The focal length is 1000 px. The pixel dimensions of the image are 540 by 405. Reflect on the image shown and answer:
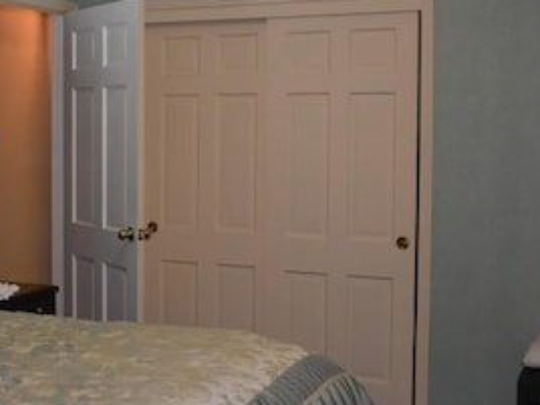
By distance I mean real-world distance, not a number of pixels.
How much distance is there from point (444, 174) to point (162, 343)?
7.10 feet

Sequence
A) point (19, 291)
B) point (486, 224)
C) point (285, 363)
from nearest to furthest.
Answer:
point (285, 363), point (19, 291), point (486, 224)

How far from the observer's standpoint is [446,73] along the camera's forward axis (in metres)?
4.54

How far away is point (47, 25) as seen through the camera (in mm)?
5978

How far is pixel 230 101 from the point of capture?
4972 mm

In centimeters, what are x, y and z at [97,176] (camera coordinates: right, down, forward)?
(-81, -12, 465)

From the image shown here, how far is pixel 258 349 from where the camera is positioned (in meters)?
2.78

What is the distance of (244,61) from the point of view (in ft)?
16.2

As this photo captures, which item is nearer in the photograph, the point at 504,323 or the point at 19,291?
the point at 19,291

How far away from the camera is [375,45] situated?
15.3 feet

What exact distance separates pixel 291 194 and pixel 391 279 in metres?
0.61

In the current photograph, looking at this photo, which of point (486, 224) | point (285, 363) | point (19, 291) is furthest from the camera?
point (486, 224)

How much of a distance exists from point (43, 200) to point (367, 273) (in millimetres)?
2193

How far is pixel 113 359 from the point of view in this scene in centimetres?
258

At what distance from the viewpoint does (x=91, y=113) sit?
4.68m

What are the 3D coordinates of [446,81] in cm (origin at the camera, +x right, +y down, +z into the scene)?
(77, -54, 454)

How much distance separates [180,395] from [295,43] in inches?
110

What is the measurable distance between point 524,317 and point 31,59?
3.14m

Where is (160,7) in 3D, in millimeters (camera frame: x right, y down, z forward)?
(-553, -988, 4984)

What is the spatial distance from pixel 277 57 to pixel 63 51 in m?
1.07

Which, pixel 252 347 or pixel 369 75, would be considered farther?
pixel 369 75

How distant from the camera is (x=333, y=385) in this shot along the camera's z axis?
2.84 m
